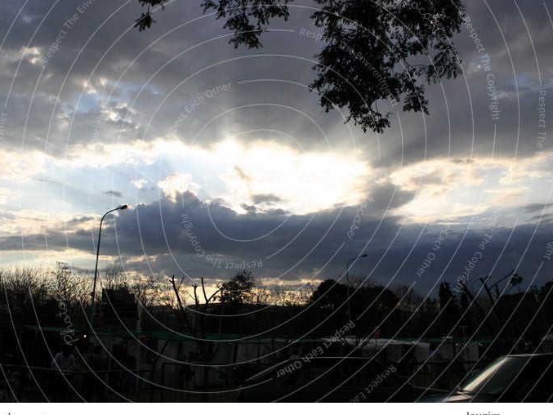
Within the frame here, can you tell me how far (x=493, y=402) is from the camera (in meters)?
8.87

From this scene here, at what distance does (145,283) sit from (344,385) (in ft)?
83.9

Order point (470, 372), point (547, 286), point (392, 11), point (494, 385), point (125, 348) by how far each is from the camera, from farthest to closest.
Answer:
point (547, 286) → point (125, 348) → point (470, 372) → point (392, 11) → point (494, 385)

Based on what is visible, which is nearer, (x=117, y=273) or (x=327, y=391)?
(x=327, y=391)

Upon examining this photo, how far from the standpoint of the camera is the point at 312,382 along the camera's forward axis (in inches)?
499

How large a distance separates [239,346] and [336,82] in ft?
81.2

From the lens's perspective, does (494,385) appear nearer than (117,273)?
Yes

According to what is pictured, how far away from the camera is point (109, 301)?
15234 millimetres

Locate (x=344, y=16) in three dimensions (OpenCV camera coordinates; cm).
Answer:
(139, -393, 1214)

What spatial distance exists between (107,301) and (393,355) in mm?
27041

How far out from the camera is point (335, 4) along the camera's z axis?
1213cm

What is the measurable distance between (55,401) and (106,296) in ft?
11.5

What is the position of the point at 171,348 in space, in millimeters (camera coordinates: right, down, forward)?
(-6753, 9098, 37743)

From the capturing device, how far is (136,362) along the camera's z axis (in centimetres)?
2765

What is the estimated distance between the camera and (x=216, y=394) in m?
17.8

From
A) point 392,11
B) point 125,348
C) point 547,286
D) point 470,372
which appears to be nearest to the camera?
point 392,11

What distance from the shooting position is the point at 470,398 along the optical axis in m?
8.97

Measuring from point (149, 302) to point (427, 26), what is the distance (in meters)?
32.2

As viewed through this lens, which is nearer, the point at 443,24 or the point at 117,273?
the point at 443,24

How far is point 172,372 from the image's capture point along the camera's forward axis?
2348cm

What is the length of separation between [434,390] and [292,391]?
2.96m

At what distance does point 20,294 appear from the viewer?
158 feet

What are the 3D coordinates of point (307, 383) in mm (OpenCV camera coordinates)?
(666, 3792, 12693)
